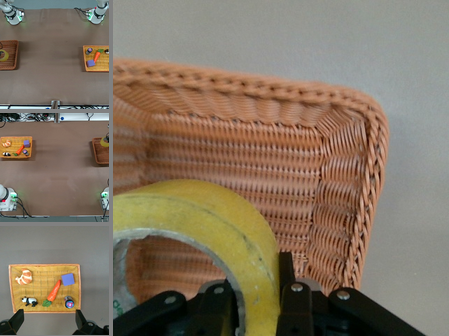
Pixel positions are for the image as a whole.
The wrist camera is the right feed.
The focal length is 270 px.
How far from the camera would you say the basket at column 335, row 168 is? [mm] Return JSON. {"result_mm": 251}
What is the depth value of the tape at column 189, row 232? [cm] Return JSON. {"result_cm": 10.5}
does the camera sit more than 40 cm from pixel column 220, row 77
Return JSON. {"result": false}
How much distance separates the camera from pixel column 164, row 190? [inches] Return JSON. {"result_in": 4.6}
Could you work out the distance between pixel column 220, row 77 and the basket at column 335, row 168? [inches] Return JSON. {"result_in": 5.0}
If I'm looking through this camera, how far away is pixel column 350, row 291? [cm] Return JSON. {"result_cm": 11.1}
